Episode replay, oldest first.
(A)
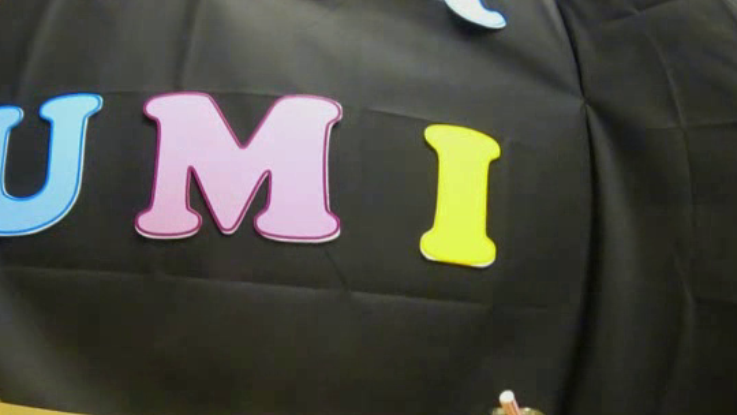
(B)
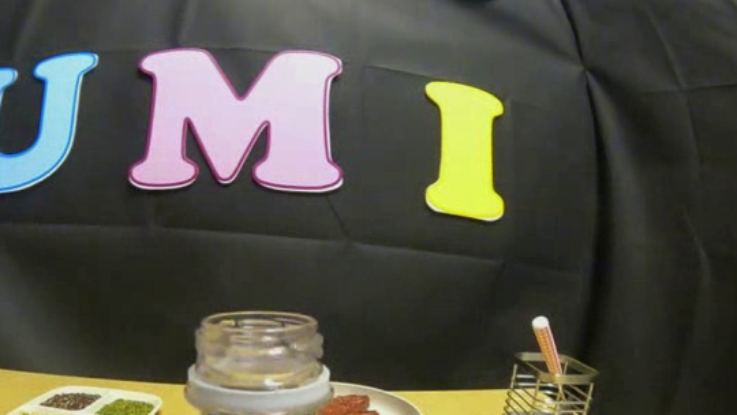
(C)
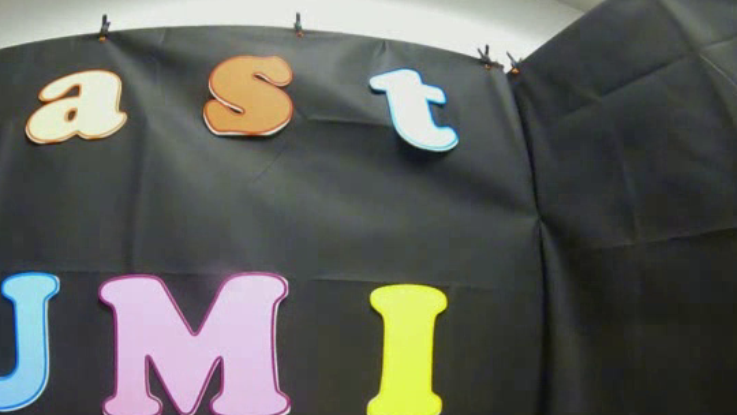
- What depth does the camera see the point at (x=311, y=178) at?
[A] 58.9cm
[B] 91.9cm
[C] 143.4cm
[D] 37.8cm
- B
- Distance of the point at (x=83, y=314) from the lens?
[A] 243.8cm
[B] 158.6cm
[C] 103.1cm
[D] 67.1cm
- D
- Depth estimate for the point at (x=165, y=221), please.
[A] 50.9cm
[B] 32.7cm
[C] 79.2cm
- C
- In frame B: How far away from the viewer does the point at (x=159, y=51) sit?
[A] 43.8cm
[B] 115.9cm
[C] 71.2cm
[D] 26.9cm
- C
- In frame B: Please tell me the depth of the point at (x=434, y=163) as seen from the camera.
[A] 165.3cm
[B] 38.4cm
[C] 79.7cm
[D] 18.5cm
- C
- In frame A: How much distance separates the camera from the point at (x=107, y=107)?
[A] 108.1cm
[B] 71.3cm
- B
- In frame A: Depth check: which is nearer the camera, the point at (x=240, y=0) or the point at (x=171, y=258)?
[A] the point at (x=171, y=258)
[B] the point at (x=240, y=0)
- A
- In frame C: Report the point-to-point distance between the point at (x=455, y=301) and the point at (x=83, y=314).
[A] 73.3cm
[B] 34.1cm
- A
